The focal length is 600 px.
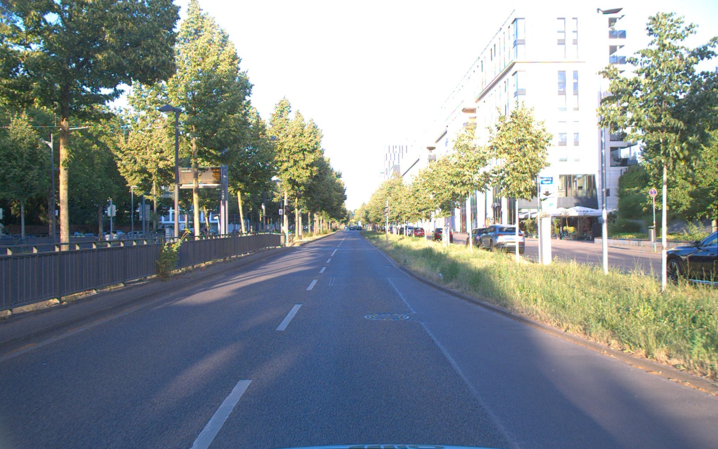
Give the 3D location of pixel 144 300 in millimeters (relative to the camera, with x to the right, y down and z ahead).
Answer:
(-4355, 1497, 11905)

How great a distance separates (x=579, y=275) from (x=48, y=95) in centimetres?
1201

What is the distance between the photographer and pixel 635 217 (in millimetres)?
45136

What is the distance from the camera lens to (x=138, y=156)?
48.7m

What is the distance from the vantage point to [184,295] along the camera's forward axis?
1346 cm

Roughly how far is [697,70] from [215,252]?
15.7 metres

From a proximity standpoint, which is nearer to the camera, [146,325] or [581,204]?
[146,325]

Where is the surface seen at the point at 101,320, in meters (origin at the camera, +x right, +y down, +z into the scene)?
(-4.27, 1.55, 9.81)

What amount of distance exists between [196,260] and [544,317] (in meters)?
12.2

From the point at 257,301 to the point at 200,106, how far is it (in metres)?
11.1

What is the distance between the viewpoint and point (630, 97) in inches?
481

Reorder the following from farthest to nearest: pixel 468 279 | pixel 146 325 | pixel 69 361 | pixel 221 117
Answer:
1. pixel 221 117
2. pixel 468 279
3. pixel 146 325
4. pixel 69 361

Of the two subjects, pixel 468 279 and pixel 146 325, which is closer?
pixel 146 325

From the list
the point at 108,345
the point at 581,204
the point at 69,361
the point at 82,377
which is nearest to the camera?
the point at 82,377

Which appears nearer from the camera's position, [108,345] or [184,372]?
[184,372]

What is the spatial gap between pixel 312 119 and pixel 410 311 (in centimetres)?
4111

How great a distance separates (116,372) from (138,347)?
4.38 ft

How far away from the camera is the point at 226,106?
20173 millimetres

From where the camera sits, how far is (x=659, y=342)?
23.1 ft

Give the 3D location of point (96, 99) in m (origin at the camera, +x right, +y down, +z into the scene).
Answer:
(-5.62, -2.43, 12.64)

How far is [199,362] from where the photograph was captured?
6759 mm

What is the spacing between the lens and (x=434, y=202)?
137 feet

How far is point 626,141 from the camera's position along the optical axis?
1205 centimetres
